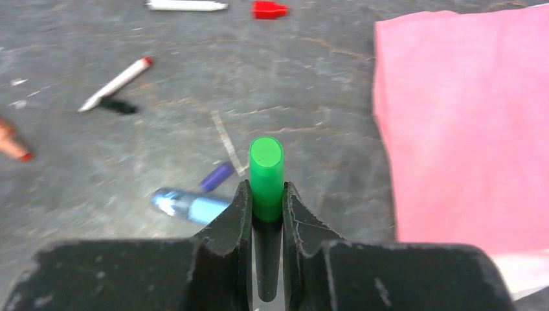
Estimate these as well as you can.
Question: Find the distance between the surface at (430, 164) and the camera.
Answer: 23.0 centimetres

Question: Which one is deeper in the image, the surface at (61, 61) or the surface at (439, 201)?
Answer: The surface at (61, 61)

Question: Could you check if the surface at (307, 90) is closer to the camera than 40 centimetres?
Answer: Yes

Question: what is distance of the surface at (343, 183) to the camera
Answer: 25.8 centimetres

